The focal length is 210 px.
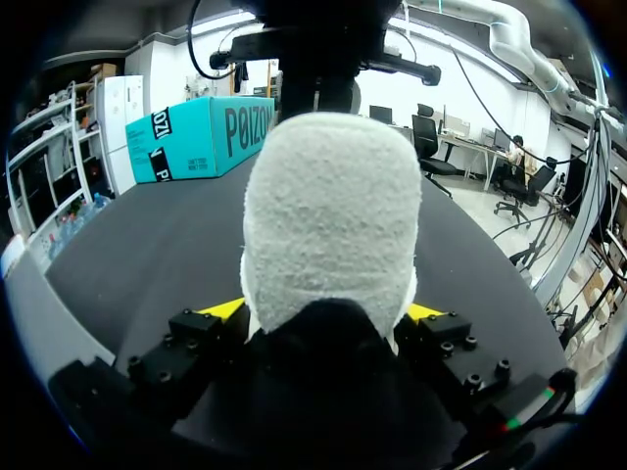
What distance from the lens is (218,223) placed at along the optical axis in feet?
0.72

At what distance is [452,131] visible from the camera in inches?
99.75

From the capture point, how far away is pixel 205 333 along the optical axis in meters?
0.06

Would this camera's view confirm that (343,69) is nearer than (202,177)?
Yes

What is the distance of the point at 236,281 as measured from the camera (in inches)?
5.90

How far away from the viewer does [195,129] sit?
295 millimetres

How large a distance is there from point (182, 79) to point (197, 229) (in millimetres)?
3834

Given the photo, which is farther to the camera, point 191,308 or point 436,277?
point 436,277

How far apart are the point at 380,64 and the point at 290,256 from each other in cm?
11.9

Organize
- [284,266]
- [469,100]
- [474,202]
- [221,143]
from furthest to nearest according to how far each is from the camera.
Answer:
[469,100]
[474,202]
[221,143]
[284,266]

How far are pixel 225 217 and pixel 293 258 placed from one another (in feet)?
0.67

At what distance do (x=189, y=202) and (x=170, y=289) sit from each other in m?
0.18

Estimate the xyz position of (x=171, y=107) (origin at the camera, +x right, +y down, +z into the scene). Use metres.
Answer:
(-0.277, -0.234, 0.265)

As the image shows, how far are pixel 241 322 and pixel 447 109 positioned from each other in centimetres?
381.1

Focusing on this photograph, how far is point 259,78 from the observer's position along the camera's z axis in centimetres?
218.6

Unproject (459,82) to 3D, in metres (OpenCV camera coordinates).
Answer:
(2.407, -2.506, 2.176)

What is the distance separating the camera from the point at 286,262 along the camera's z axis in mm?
56

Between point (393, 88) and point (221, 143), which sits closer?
point (221, 143)

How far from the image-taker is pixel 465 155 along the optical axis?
9.346ft

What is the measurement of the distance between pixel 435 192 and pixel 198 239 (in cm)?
37.8

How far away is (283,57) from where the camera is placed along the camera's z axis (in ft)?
0.27

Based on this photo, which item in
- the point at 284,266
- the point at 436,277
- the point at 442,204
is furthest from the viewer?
the point at 442,204

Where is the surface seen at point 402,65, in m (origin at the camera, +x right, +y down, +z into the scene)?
(0.050, -0.097, 0.085)
